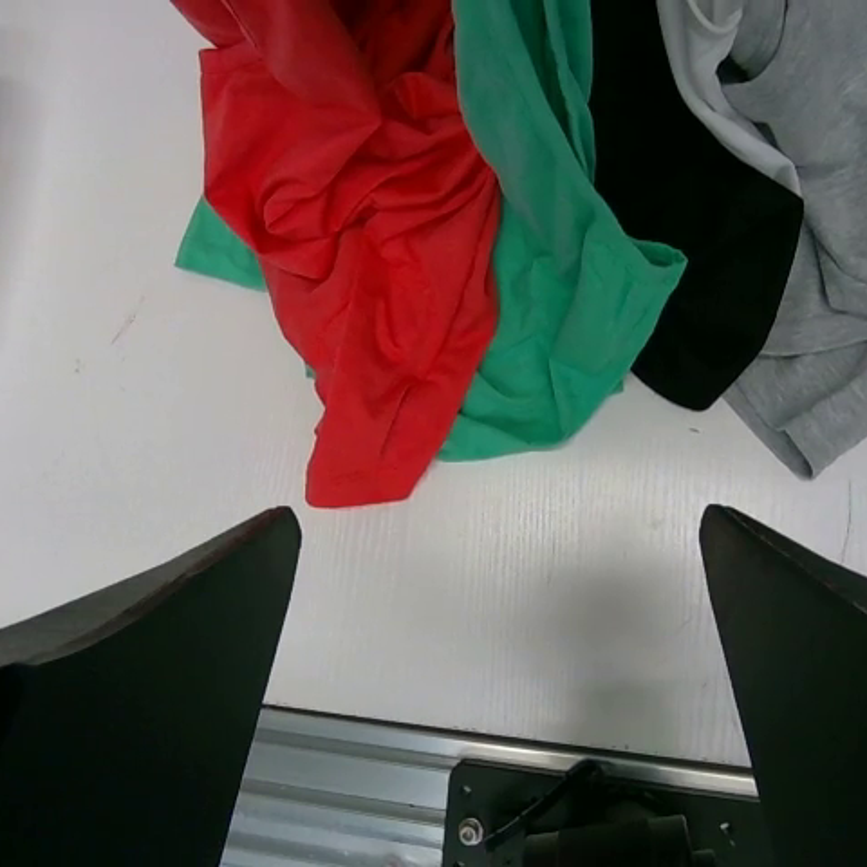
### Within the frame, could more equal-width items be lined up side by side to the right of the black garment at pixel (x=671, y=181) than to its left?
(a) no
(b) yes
(a)

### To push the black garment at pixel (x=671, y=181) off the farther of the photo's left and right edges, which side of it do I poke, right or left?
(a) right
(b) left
(a)

